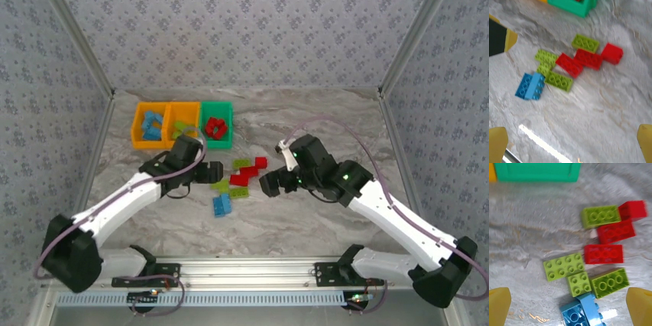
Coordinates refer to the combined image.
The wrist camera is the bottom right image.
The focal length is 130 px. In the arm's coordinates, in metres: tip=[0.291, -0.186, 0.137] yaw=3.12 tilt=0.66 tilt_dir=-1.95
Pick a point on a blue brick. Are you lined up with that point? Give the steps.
Blue brick: pixel (581, 312)
Spot straight below the gripper: (548, 279)
Error right in the picture ≈ 0.049 m
Error up in the picture ≈ -0.048 m
Picture right, in the arm's axes = (cos(yaw), sin(yaw)) = (cos(3.12), sin(3.12)) = (-1.000, 0.022)
Picture up, in the arm's axes = (-sin(yaw), cos(yaw)) = (-0.022, -1.000)
Move = error right × picture right + error up × picture up = 0.049 × (-1.000, 0.022) + (-0.048) × (-0.022, -1.000) = (-0.048, 0.049) m
Target = tip + move = (0.291, -0.186) + (-0.048, 0.049) = (0.243, -0.137) m
Distance to move = √((-0.048)² + 0.049²) = 0.069 m
Lined up (within 0.02 m)? 0.069 ≥ 0.02, so no
